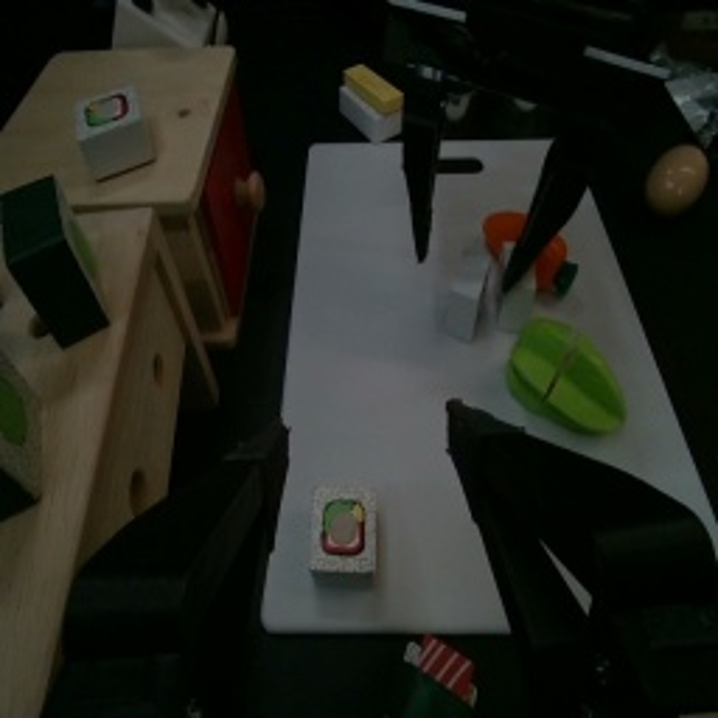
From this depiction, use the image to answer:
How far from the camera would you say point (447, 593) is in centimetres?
26.6

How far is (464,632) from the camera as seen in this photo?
256 mm

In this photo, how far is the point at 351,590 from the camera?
0.269 m

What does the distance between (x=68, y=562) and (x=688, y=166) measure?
503 mm

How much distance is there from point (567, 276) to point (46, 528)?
0.359m

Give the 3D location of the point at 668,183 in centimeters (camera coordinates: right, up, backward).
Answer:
(28.2, 12.3, -39.8)

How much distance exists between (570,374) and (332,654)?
203mm

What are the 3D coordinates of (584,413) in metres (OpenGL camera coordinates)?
(0.150, -0.026, -0.292)

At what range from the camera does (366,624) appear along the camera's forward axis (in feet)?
0.851

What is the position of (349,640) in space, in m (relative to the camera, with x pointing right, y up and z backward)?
(-0.007, -0.123, -0.257)

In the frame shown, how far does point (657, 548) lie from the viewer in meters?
0.061

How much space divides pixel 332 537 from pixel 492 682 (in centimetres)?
10.8

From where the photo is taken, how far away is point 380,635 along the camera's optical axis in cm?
25.8

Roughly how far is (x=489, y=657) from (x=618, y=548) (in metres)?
0.219

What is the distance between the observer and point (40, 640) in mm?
143

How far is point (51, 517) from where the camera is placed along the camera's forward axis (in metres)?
0.162

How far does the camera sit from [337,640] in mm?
257
